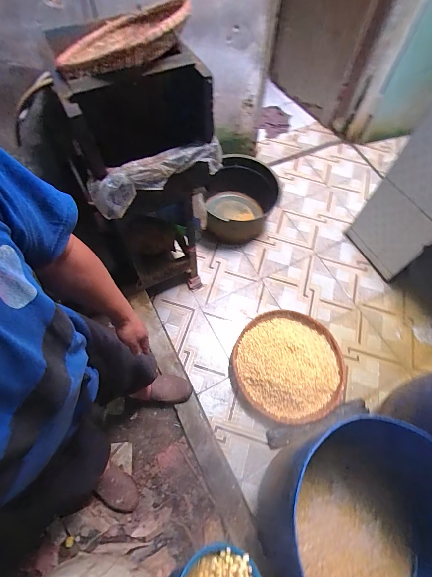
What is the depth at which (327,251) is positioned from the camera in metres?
1.839

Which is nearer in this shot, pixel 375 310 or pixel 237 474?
pixel 237 474

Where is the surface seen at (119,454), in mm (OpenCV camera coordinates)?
(-388, 665, 1177)

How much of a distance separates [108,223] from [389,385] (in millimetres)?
1549

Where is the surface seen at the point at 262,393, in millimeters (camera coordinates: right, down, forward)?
(218, 495, 1380)

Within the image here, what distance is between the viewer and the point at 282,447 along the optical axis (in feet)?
4.292

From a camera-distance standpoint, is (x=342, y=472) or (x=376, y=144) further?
(x=376, y=144)

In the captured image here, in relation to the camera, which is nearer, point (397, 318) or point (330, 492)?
point (330, 492)

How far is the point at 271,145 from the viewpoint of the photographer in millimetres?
2148

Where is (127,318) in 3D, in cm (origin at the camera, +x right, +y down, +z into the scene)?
(-18.1, 6.0, 59.6)

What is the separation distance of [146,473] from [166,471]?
0.260ft

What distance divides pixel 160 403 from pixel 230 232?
97.8 cm

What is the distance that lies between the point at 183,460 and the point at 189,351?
0.491 metres

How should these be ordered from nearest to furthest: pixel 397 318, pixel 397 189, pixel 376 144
pixel 397 189, pixel 397 318, pixel 376 144

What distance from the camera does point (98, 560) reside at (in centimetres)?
82.2

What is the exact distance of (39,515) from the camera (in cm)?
107.4

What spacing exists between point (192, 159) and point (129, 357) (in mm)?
590

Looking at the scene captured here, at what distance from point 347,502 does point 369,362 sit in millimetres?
657

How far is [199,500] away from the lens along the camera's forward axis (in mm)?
1100

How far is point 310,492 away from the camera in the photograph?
1.162 metres

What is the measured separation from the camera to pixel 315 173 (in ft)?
7.009

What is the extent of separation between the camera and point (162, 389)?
4.026 ft

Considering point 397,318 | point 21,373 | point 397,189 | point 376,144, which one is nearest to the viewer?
point 21,373
